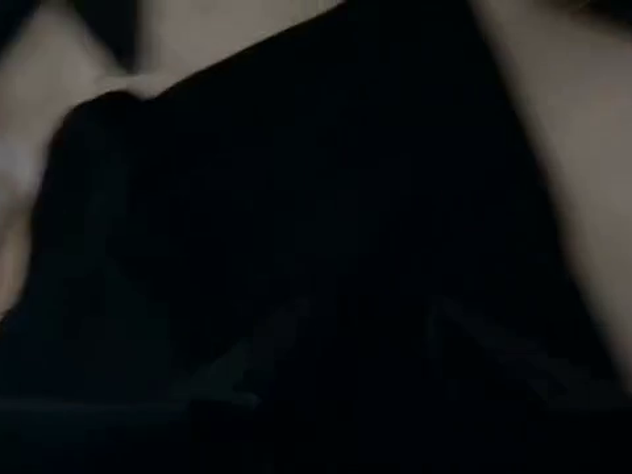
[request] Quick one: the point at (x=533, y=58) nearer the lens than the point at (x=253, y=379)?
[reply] no
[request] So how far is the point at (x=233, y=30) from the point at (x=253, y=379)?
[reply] 27.2 cm
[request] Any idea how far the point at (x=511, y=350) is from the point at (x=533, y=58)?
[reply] 15.4 cm
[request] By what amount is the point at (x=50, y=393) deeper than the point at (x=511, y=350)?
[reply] 20.5 cm
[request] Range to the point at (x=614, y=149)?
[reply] 15.3 cm
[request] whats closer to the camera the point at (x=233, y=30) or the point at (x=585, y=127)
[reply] the point at (x=585, y=127)
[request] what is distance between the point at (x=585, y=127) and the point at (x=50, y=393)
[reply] 33.0 cm
